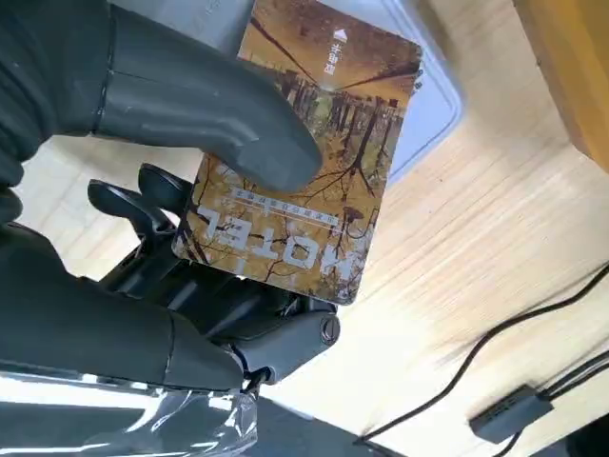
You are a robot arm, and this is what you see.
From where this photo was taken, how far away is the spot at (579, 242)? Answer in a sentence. The spot at (579, 242) sits 27.9 cm from the camera.
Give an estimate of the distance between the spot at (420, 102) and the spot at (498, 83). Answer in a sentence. The distance from the spot at (420, 102) to the spot at (498, 83) is 4.6 cm.
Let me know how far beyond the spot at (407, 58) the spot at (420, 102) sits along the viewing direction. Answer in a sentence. How much farther the spot at (420, 102) is than the spot at (407, 58) from the camera: 4.6 cm.
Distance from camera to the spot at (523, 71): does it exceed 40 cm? no
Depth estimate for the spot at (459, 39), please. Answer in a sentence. The spot at (459, 39) appears at a camera distance of 17.9 cm.
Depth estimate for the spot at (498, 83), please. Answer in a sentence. The range from the camera to the spot at (498, 83) is 19.6 cm.
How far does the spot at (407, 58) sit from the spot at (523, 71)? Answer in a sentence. The estimated distance from the spot at (407, 58) to the spot at (523, 71) is 9.2 cm.
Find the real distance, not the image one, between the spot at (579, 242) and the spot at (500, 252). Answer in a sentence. The segment joining the spot at (579, 242) and the spot at (500, 252) has a length of 6.0 cm.
